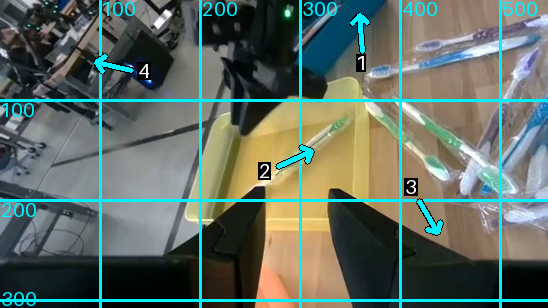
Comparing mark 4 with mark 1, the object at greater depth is mark 4.
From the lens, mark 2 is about 41.7 cm away.
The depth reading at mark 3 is 28.0 cm.
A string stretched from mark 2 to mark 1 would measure 26.2 cm.
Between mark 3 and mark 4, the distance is 386.7 cm.
